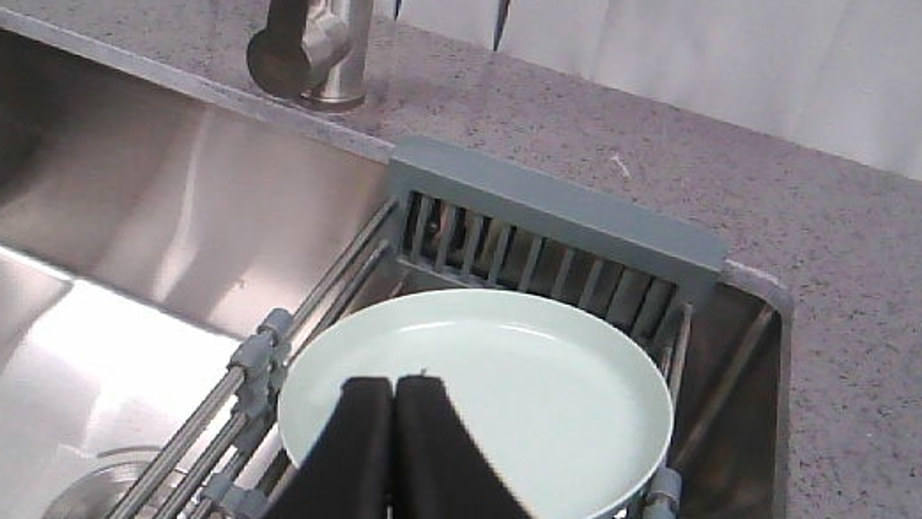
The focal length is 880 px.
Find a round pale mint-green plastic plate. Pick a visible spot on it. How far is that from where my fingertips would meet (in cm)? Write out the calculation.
Where the fingertips would meet: at (395, 440), depth ≈ 12.0 cm
Round pale mint-green plastic plate: at (561, 401), depth ≈ 43.6 cm
Forward = object depth - fingertip depth = 43.6 - 12.0 = 31.6 cm
Right of the fingertips ≈ 8.2 cm
Down from the fingertips ≈ 5.9 cm
Distance = √(forward² + right² + down²) = √(31.6² + 8.2² + 5.9²) = 33.2 cm
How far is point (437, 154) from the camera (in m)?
0.52
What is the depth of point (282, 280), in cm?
59.7
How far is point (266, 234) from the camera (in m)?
0.58
